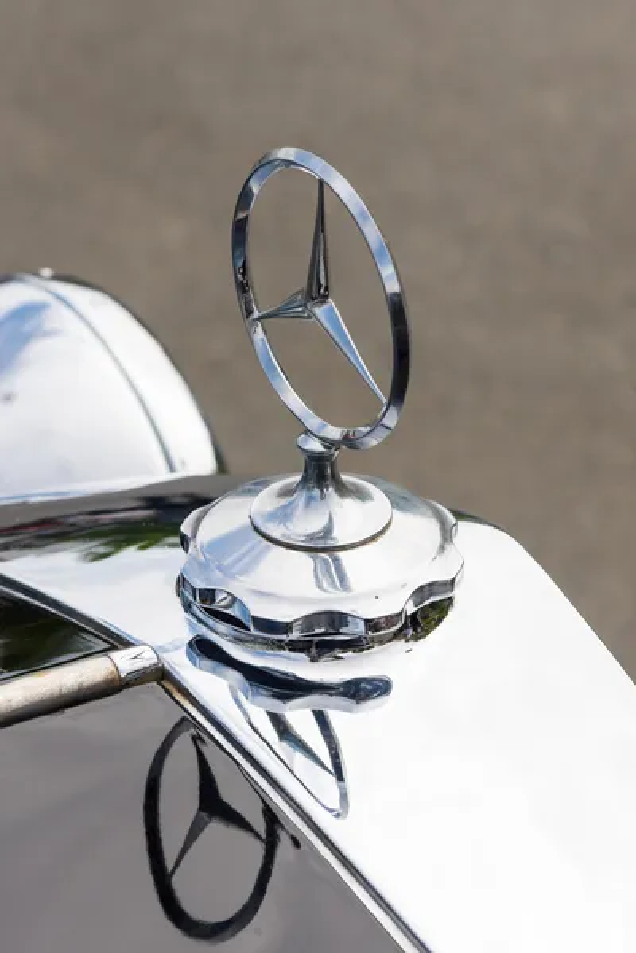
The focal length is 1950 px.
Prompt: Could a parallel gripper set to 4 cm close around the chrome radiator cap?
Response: Nope

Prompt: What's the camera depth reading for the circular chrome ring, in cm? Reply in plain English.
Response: The circular chrome ring lies at roughly 47.9 cm from the camera.

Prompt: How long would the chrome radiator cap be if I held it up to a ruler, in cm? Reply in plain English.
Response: Measured along its longest side, the chrome radiator cap is about 13.0 cm.

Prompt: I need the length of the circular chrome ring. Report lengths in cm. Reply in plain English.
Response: From one end to the other, the circular chrome ring is roughly 7.9 cm.

